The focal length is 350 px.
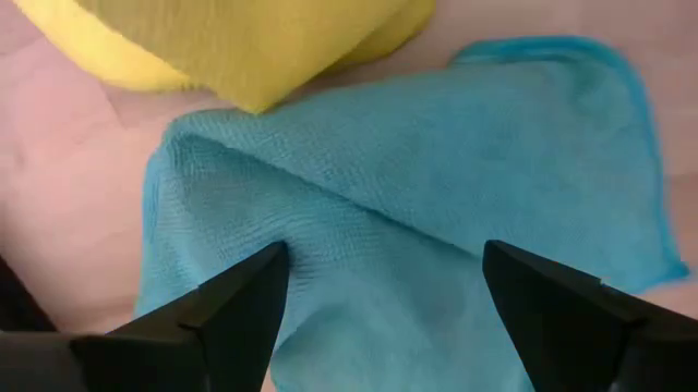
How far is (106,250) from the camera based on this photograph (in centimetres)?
19.1

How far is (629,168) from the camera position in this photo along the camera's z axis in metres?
0.138

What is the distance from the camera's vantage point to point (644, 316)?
0.060 m

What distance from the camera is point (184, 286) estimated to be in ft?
0.392

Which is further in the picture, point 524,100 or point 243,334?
point 524,100

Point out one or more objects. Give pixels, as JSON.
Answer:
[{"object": "yellow towel", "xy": [235, 43]}]

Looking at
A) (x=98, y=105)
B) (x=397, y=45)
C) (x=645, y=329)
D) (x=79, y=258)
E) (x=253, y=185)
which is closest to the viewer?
(x=645, y=329)

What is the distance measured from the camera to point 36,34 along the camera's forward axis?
0.152m

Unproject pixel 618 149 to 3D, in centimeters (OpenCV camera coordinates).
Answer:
(10.4, -1.9, 13.6)

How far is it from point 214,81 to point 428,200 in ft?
0.240

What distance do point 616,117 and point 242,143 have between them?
136 millimetres

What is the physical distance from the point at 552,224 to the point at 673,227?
0.058 meters

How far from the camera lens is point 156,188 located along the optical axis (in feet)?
0.361

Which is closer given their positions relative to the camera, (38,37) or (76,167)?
(38,37)

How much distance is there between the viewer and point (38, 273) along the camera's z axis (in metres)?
0.203

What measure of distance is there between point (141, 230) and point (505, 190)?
17.6 centimetres

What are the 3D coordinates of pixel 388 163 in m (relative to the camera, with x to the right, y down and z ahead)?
(0.011, -0.011, 0.109)

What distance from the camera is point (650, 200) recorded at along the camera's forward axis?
14.2cm
